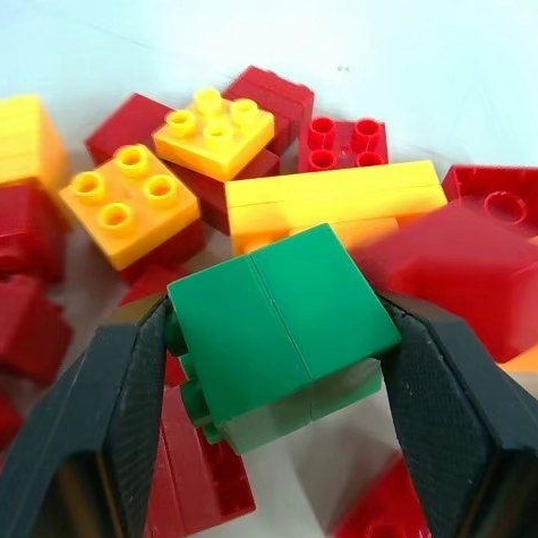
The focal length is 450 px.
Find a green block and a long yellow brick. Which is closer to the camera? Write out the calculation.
Green block: pixel (280, 322), depth ≈ 8.9 cm
Long yellow brick: pixel (335, 204), depth ≈ 13.2 cm
Compare the depths: 8.9 < 13.2
Answer: green block
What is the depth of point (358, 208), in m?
0.13
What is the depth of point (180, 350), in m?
0.10
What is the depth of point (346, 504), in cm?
11.6
